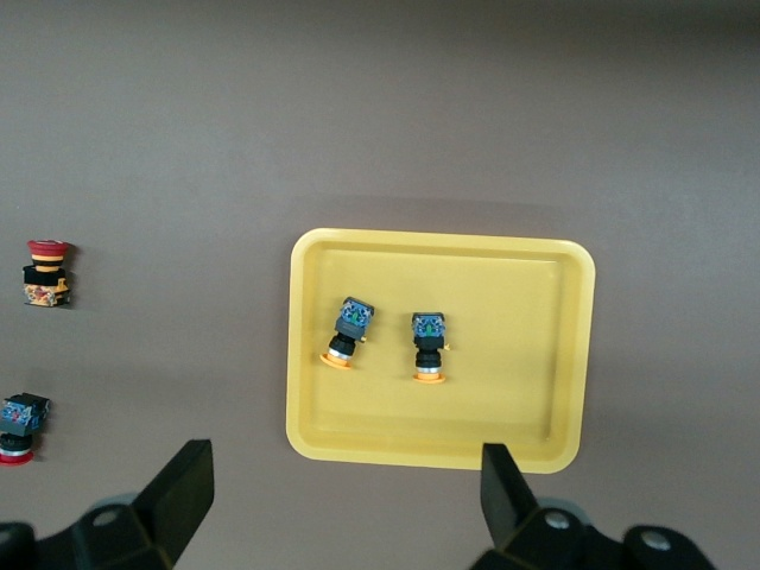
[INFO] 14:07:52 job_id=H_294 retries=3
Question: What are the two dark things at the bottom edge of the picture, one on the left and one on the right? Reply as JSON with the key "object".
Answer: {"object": "gripper fingers"}

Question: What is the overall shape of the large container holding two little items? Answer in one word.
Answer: Rectangular

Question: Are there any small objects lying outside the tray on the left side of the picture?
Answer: Yes, two small objects lie to the left of the tray.

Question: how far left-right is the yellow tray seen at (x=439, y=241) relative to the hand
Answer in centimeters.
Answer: 7.6 centimetres to the right

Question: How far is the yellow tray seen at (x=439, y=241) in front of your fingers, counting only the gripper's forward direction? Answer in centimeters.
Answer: approx. 34.6 centimetres

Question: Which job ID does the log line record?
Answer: The log line records job ID H_294.

